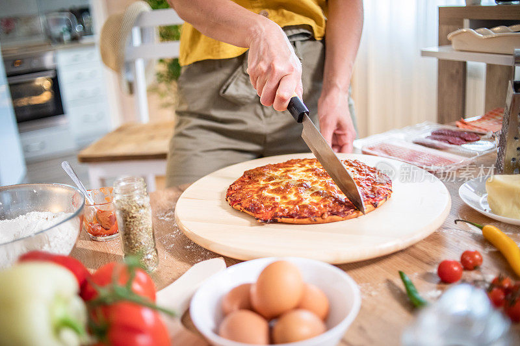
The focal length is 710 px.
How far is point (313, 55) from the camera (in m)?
1.334
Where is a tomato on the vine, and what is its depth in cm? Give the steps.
Location: (129, 326)
Endpoints: (93, 319), (168, 333)
Span in pixels = √((168 - 93)² + (333 - 319)²) = 76 px
Real span ≈ 6.9 cm
Depth = focal length × real span / span in pixels = 710 × 6.9 / 76 = 64.5 cm
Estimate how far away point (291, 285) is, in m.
0.691
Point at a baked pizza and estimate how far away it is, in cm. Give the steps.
Location: (305, 192)
Endpoints: (225, 195), (390, 189)
Span in pixels = √((390 - 225)² + (195 - 189)²) = 165 px
Real span ≈ 23.1 cm
Depth = focal length × real span / span in pixels = 710 × 23.1 / 165 = 99.4 cm
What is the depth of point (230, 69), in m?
1.289
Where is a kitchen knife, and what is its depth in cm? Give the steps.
Location: (325, 153)
Endpoints: (290, 100), (364, 213)
Span in pixels = √((364 - 290)² + (213 - 100)²) = 135 px
Real span ≈ 18.7 cm
Depth = focal length × real span / span in pixels = 710 × 18.7 / 135 = 98.3 cm
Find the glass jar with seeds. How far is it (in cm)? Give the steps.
Location: (135, 220)
Endpoints: (125, 177), (148, 271)
Span in pixels = √((148 - 125)² + (271 - 177)²) = 97 px
Real span ≈ 11.5 cm
Depth = focal length × real span / span in pixels = 710 × 11.5 / 97 = 84.2 cm
